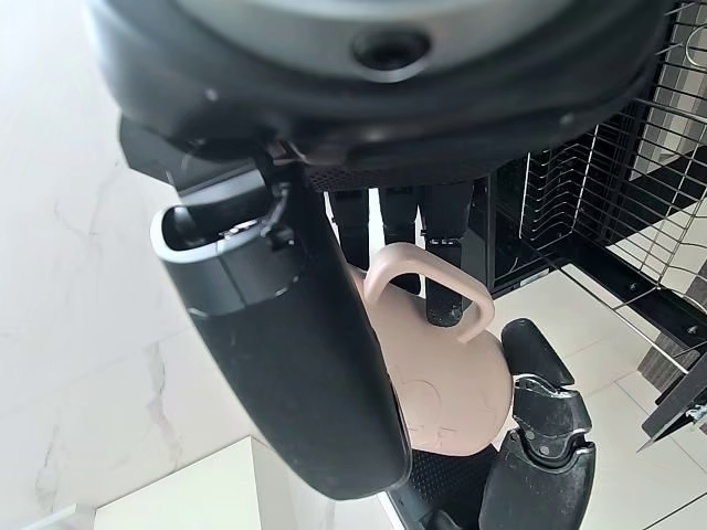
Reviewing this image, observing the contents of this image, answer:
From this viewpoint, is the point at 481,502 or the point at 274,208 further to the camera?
the point at 481,502

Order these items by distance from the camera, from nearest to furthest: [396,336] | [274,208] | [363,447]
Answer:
[274,208], [363,447], [396,336]

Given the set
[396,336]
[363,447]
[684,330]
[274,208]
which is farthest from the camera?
[684,330]

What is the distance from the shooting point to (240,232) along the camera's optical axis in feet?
0.20

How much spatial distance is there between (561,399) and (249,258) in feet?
0.53

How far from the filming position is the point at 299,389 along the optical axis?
72mm

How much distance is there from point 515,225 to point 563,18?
586 mm

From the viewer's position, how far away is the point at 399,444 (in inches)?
3.50

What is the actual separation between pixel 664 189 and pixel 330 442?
756 mm

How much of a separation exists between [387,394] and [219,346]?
0.04 meters

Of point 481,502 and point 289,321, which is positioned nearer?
point 289,321

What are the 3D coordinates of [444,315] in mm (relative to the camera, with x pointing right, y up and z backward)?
(43, -18, -153)

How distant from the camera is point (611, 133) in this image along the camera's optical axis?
0.49m

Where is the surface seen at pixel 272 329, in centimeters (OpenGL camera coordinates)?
(-1.6, -1.0, -6.5)

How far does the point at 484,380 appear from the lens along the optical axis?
172 mm

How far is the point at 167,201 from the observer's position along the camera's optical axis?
0.72m

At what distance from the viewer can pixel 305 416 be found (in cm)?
7.5

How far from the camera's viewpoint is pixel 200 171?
2.37 inches

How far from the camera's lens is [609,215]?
23.19 inches

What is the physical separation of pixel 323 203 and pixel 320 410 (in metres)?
0.05

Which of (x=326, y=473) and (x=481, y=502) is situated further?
(x=481, y=502)

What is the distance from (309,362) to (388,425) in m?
0.03

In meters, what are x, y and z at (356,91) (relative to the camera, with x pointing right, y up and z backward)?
(0.001, 0.026, -0.047)
